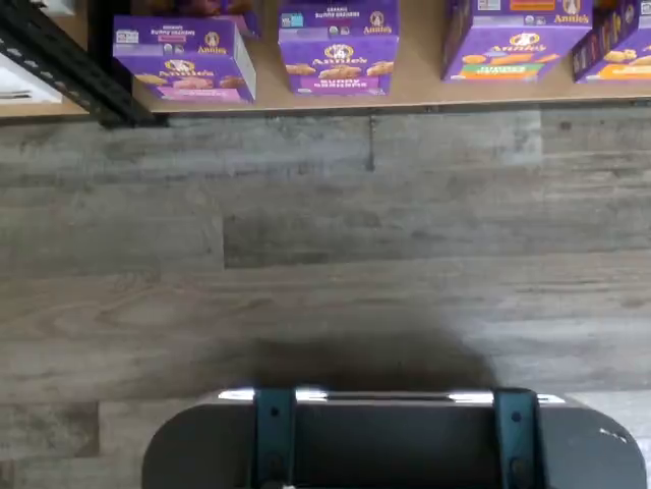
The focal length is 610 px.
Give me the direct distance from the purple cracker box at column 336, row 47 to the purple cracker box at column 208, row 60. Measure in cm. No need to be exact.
15

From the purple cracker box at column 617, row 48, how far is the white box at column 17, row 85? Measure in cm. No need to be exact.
76

